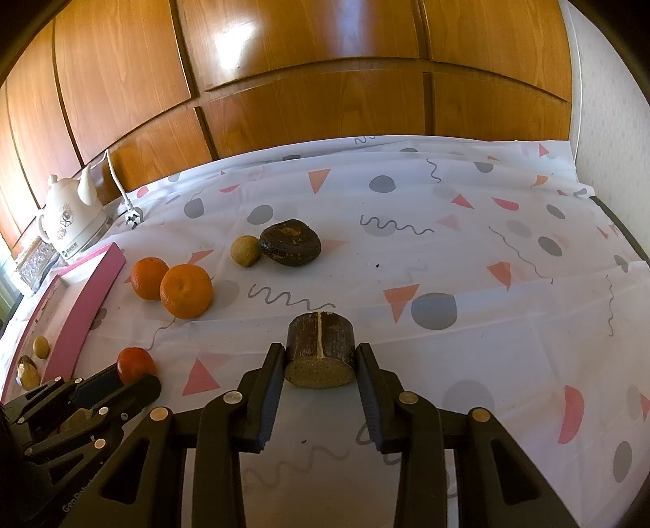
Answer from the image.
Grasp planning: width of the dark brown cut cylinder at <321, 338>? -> around 1.3in
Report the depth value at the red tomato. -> around 4.8in
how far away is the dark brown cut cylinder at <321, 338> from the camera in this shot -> around 4.4in
